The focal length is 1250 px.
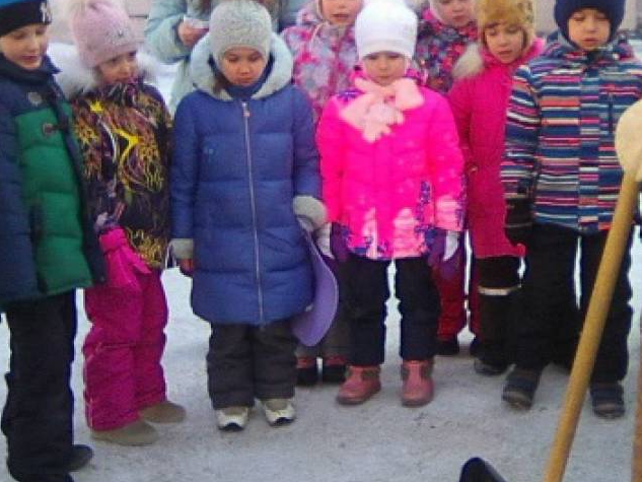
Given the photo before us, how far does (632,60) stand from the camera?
420 centimetres

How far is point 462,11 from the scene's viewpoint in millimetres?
4753

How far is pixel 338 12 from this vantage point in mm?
4560

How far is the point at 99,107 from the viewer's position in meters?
4.00

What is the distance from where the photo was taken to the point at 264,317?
4.17m

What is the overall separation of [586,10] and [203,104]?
131cm

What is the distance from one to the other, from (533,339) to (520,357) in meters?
0.09

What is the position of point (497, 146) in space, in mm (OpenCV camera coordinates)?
(638, -340, 4473)

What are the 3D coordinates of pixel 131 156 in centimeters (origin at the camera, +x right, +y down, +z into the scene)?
(-61, -27, 403)

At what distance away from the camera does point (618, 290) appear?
4.23m

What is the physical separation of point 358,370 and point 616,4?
1.57m

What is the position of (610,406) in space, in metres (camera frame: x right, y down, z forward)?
(0.98, 0.56, 4.25)

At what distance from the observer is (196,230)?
4.16 meters

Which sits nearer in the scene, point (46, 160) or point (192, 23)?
point (46, 160)

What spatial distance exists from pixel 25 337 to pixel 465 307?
1918 mm

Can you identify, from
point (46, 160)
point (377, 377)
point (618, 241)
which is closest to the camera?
point (618, 241)

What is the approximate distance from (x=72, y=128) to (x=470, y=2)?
1.75 m

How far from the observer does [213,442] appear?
4.21 metres

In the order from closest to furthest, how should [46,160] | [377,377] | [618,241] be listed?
[618,241]
[46,160]
[377,377]

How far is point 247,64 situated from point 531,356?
56.2 inches

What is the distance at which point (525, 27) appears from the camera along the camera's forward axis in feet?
14.5

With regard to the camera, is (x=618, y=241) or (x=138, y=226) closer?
(x=618, y=241)
